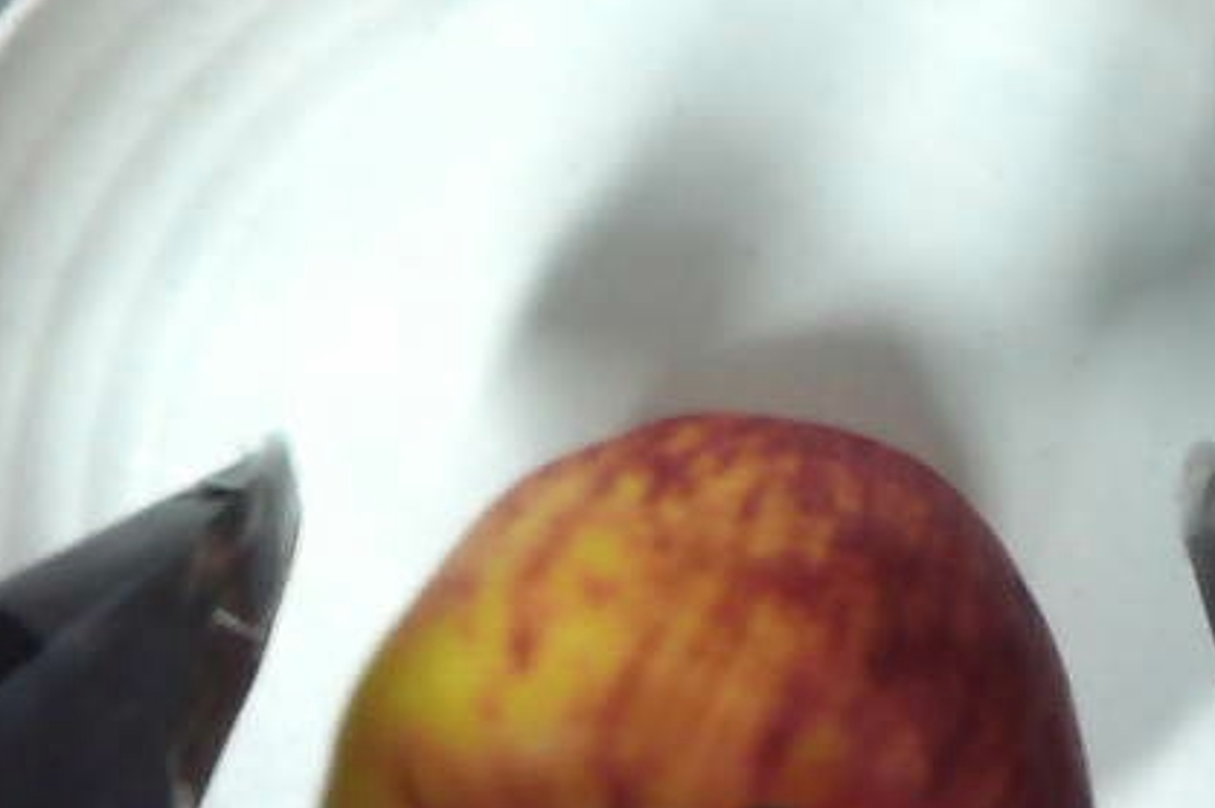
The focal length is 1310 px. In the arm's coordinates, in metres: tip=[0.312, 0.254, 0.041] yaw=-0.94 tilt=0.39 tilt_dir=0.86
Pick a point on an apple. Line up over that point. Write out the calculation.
Apple: pixel (719, 684)
Going straight down, the gripper lands at: (745, 481)
Error right in the image ≈ 0.001 m
Error up in the image ≈ -0.008 m
Image right, in the arm's axes = (cos(yaw), sin(yaw)) = (cos(-0.94), sin(-0.94)) = (0.590, -0.808)
Image up, in the arm's axes = (-sin(yaw), cos(yaw)) = (0.808, 0.590)
Move = error right × image right + error up × image up = 0.001 × (0.590, -0.808) + (-0.008) × (0.808, 0.590) = (-0.006, -0.006) m
Target = tip + move = (0.312, 0.254) + (-0.006, -0.006) = (0.306, 0.248) m
Distance to move = √((-0.006)² + (-0.006)²) = 0.008 m
Lined up before the move (within 0.02 m)? 0.008 < 0.02, so yes
